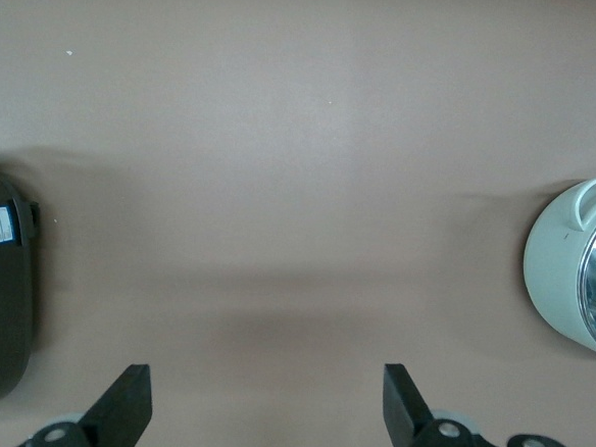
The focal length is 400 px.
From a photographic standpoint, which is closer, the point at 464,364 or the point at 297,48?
the point at 297,48

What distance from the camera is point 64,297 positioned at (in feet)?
1.955

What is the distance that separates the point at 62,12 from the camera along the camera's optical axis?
0.556m

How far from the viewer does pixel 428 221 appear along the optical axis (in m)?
0.588

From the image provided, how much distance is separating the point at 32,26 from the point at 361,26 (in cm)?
47.1

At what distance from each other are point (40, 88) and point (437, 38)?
1.894 ft

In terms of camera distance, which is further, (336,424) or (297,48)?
(336,424)

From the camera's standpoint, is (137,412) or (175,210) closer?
(137,412)

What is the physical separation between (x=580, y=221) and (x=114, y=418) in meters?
0.534

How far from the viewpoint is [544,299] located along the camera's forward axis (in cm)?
54.8

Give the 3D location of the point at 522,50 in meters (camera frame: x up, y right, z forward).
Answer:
(0.247, 0.320, 0.565)

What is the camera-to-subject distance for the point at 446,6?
21.99 inches

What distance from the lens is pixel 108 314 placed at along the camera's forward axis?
23.57 inches

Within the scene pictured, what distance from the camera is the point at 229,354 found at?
1.986ft

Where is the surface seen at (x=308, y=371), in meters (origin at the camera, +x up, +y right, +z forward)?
(-0.229, 0.016, 0.609)

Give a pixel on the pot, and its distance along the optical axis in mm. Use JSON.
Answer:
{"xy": [564, 281], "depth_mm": 495}

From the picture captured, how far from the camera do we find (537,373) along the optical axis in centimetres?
61.1

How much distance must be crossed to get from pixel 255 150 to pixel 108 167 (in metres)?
0.219
